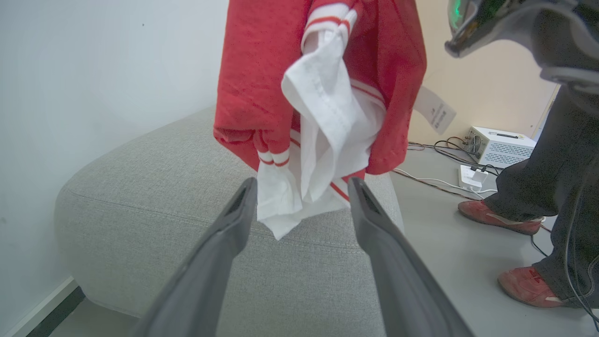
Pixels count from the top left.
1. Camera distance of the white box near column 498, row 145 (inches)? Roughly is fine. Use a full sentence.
The distance from the camera to the white box near column 498, row 145 is 43in.
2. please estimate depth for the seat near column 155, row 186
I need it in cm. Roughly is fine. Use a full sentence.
The camera is separated from the seat near column 155, row 186 by 32cm.
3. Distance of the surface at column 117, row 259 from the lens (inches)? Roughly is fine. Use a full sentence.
The camera is separated from the surface at column 117, row 259 by 12in.
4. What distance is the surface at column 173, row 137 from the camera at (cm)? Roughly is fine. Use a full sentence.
The surface at column 173, row 137 lies at roughly 43cm from the camera.
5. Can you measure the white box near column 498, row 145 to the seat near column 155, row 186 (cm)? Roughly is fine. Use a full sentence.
The straight-line distance between the white box near column 498, row 145 and the seat near column 155, row 186 is 143cm.
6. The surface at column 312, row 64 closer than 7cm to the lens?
No
